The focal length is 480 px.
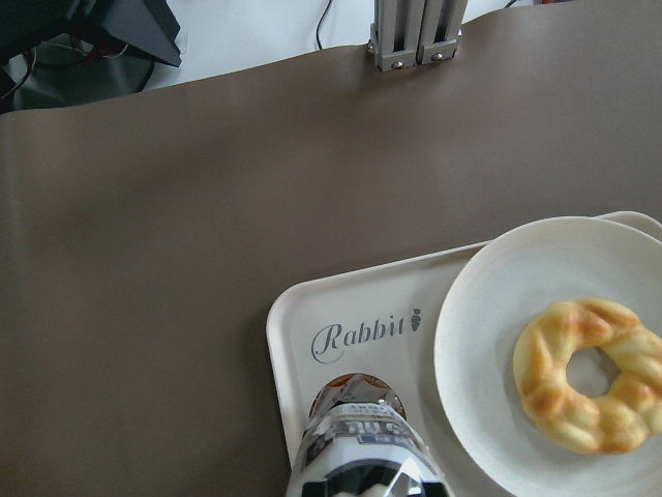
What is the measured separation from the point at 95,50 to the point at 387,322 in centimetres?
41.3

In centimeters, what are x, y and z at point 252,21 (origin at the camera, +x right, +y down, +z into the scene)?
(-8.9, -25.2, 53.5)

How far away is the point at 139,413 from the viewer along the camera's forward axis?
367 mm

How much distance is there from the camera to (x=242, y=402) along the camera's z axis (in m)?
0.362

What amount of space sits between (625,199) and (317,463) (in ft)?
1.024

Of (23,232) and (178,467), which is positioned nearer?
(178,467)

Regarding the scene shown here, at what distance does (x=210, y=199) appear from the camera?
39.3 centimetres

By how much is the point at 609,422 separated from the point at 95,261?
0.397 meters

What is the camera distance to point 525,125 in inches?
15.03

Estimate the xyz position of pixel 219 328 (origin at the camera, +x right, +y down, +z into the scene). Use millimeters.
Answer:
(-88, 64, 373)

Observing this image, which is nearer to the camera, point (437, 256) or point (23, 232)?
point (437, 256)

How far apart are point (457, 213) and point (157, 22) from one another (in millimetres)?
351

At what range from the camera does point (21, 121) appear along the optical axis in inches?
16.47

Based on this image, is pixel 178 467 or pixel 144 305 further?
pixel 144 305

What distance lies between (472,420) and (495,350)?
0.053m

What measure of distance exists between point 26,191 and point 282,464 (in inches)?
12.23

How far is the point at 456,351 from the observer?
0.345 metres

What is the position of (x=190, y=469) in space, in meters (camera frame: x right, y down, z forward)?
(-0.105, 0.166, 0.356)

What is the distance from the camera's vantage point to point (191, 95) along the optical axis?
41.0cm

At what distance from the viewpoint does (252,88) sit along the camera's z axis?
407mm

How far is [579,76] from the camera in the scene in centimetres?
38.6
